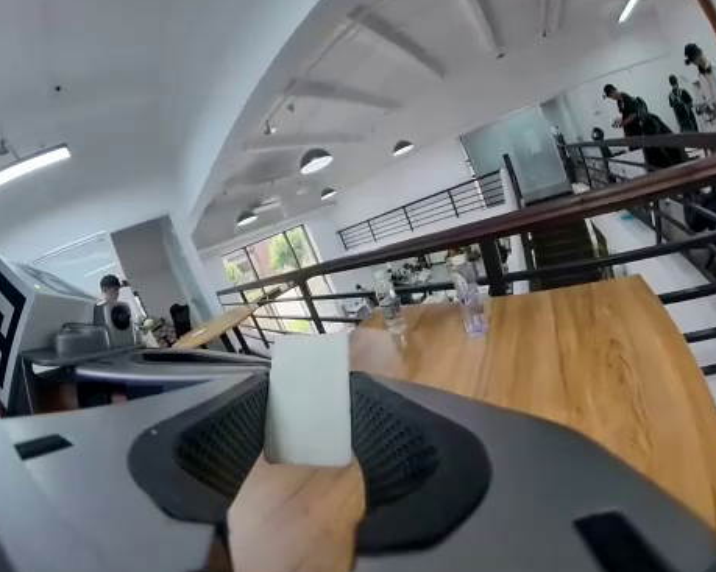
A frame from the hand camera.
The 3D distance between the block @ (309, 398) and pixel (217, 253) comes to 19.0 feet.
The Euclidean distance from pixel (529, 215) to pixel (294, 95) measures 11.6 feet.
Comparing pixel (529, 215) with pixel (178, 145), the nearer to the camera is pixel (529, 215).
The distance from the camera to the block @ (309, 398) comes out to 0.3 feet.
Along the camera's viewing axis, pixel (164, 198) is 7.3 feet out.
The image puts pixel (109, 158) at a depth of 5.5 feet.
